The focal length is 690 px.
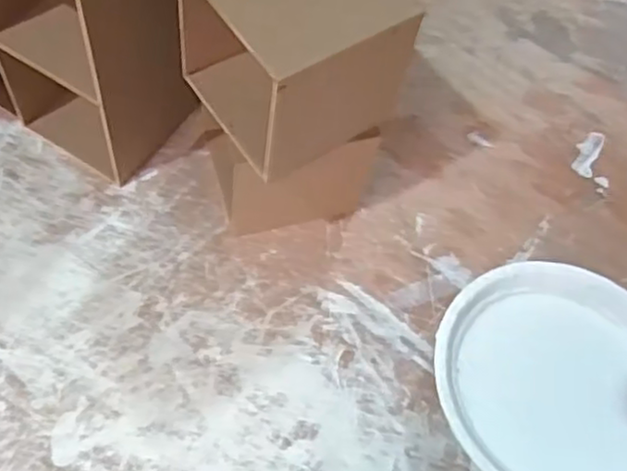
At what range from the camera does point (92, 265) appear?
54.4 cm

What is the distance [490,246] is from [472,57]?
21.7 cm

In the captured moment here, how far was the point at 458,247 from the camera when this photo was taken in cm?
59.0

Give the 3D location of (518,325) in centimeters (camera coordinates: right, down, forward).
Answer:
(14.8, 6.5, 51.5)

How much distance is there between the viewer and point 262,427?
0.499 meters

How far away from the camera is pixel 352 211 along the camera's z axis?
1.917ft

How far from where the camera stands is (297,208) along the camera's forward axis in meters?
0.570

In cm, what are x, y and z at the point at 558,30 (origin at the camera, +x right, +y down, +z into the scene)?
(25.5, -21.5, 71.9)

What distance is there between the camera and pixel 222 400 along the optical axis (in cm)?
50.5

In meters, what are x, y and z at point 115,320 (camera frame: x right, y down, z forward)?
(-0.151, 0.064, 0.523)

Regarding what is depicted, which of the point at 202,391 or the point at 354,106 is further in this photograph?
the point at 202,391

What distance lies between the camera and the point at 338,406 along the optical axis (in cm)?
51.4

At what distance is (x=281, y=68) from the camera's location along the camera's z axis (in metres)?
0.375

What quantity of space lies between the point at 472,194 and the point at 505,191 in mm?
31

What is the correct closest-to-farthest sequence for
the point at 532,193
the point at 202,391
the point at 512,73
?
the point at 202,391
the point at 532,193
the point at 512,73

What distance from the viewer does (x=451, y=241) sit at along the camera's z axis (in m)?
0.592

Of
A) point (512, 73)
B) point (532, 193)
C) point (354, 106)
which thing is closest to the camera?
point (354, 106)

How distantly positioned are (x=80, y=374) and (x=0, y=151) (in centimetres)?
21.6

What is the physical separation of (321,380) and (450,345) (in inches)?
3.92

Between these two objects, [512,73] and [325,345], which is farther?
[512,73]

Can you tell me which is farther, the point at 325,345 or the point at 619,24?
the point at 619,24

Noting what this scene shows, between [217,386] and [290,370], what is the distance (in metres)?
0.055

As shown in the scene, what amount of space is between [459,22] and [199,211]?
1.152 ft
